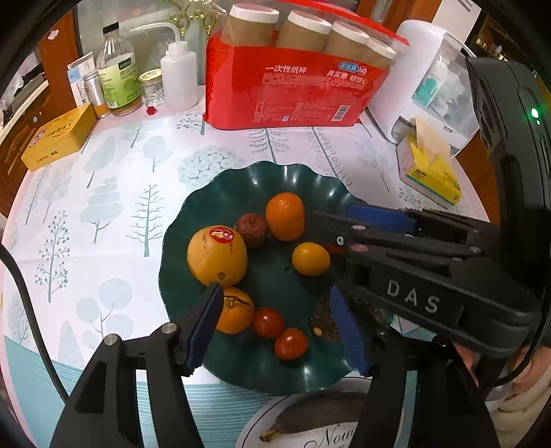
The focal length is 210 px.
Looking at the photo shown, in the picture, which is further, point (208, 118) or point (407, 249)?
point (208, 118)

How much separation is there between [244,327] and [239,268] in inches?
1.95

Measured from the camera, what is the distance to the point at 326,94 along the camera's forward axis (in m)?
0.259

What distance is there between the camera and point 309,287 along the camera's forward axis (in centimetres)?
20.5

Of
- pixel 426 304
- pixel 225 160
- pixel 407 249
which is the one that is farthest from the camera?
pixel 225 160

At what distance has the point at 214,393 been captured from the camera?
150mm

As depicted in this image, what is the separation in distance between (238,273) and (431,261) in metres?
0.141

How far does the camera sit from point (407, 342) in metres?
0.064

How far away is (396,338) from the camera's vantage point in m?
0.065

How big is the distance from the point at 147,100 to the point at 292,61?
0.929ft

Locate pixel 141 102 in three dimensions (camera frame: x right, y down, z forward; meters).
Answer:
(-0.261, -0.258, 0.297)

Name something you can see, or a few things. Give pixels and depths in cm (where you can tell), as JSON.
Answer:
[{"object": "green plate", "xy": [220, 203], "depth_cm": 21.9}, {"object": "white plate", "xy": [261, 425]}, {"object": "dark banana", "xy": [309, 418]}, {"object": "counter", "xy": [114, 193], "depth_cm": 21.6}, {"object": "stemmed tangerine", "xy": [236, 315], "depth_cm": 15.5}, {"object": "stickered yellow fruit", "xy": [217, 257], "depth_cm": 15.5}]

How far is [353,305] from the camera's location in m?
0.089

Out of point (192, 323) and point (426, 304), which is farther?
point (192, 323)

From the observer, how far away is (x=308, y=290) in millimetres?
203

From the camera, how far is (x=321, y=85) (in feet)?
0.788

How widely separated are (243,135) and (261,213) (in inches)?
5.62

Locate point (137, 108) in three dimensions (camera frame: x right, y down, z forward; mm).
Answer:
(-267, -245, 295)
